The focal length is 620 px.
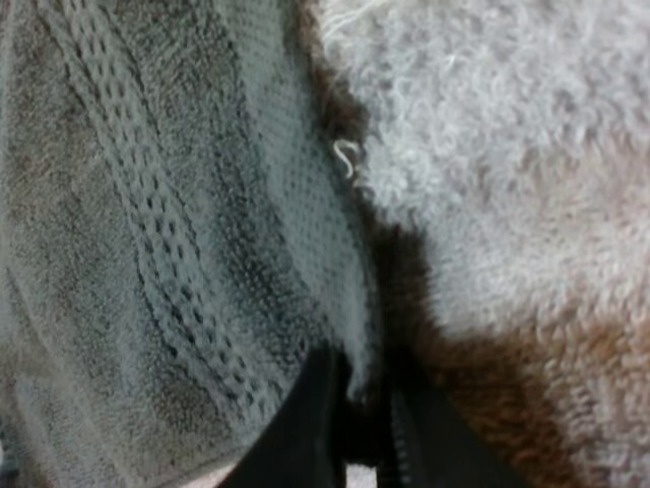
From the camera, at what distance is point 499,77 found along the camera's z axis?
9.8 cm

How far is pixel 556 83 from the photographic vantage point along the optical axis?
0.306ft

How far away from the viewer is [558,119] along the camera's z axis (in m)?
0.094

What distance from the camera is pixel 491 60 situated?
98 mm
